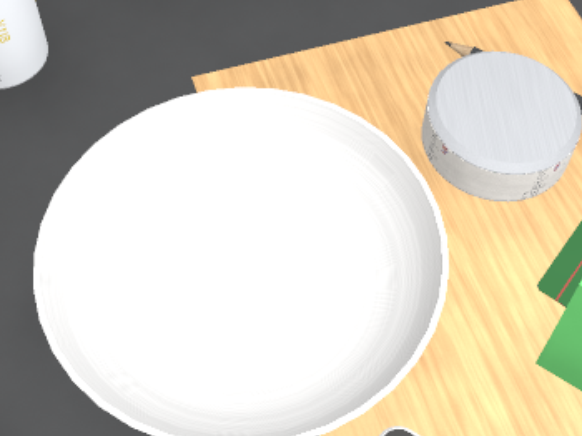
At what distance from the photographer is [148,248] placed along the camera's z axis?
1.606 ft

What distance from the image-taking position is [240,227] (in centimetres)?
49.8

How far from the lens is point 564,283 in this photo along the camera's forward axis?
486 mm

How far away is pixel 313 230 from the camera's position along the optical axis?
497 mm

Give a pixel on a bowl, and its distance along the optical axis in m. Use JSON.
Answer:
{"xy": [240, 268], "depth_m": 0.485}
